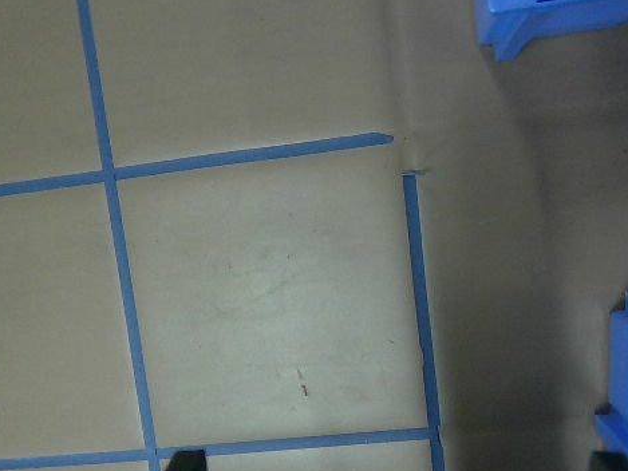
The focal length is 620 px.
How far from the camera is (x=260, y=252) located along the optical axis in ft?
1.651

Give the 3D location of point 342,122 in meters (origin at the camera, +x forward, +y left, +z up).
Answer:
(0.486, -0.022, 0.088)

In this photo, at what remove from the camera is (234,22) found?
49.3 cm

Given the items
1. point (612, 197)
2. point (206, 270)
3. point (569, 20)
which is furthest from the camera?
point (206, 270)

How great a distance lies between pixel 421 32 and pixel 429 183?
4.46 inches

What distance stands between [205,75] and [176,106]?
1.34 inches

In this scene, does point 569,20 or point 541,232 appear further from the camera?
point 541,232

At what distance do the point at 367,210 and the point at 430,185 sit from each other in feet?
0.172

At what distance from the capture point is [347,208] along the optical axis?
49.0 centimetres

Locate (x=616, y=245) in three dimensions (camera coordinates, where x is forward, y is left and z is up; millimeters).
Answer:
(462, -229, -8)

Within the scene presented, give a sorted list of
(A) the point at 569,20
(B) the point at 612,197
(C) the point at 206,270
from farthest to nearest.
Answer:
(C) the point at 206,270, (B) the point at 612,197, (A) the point at 569,20

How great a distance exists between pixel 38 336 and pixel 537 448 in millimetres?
427

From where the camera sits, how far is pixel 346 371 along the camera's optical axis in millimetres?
499

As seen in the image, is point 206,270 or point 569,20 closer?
point 569,20

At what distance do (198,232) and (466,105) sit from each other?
234 millimetres

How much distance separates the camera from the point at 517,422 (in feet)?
1.581

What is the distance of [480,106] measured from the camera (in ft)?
1.541

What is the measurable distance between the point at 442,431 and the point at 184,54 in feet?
1.199

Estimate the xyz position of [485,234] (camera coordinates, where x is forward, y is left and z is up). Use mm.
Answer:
(476, -133, 0)

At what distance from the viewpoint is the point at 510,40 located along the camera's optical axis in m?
0.414

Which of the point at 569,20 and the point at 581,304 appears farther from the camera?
the point at 581,304

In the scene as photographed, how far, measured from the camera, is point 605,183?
46.0cm

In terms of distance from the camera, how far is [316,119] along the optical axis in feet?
1.603
